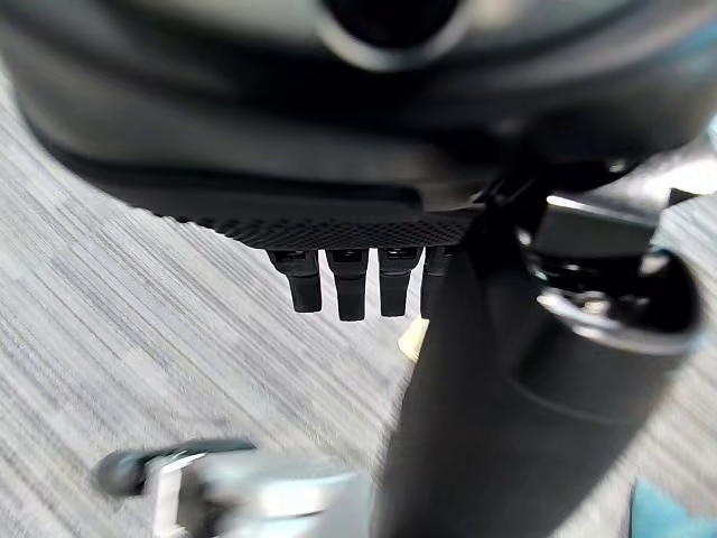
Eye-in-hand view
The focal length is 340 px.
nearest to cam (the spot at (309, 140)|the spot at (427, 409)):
The spot at (309, 140).
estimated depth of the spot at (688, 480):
23 inches.
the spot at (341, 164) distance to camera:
2 inches.
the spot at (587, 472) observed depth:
3 inches.
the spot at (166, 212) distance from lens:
3 inches.
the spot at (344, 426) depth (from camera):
21 inches.
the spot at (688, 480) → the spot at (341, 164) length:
34 inches.
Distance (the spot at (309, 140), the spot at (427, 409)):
3 inches.
